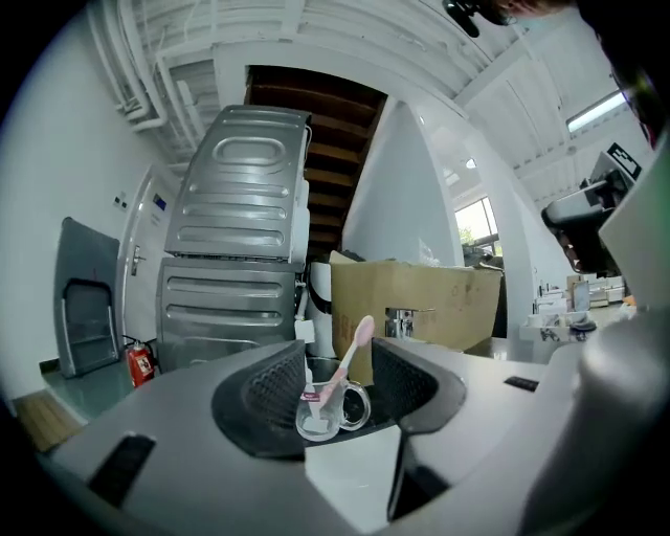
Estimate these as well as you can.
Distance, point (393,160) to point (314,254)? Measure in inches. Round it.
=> around 63 in
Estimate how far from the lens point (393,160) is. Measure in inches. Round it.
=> around 49 in
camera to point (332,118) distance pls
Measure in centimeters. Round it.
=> around 121 cm
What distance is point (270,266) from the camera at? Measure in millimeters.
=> around 506 mm
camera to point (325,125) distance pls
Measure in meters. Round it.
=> around 1.18 m
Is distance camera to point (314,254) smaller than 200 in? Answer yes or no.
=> yes
